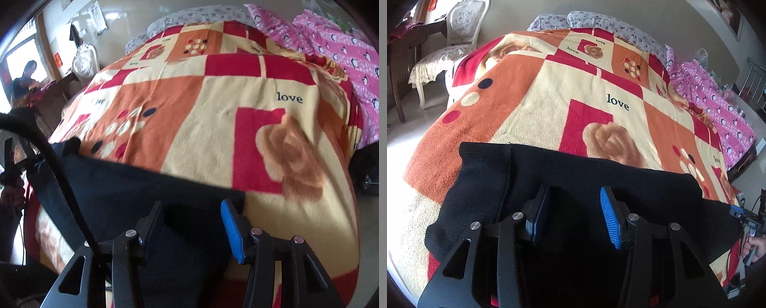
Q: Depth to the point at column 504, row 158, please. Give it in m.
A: 0.112 m
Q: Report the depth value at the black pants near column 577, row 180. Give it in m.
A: 0.124 m
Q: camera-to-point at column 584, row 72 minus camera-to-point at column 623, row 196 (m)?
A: 0.162 m
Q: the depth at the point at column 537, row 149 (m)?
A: 0.129 m
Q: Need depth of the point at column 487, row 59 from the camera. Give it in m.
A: 0.333 m
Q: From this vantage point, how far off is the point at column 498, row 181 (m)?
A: 0.102 m
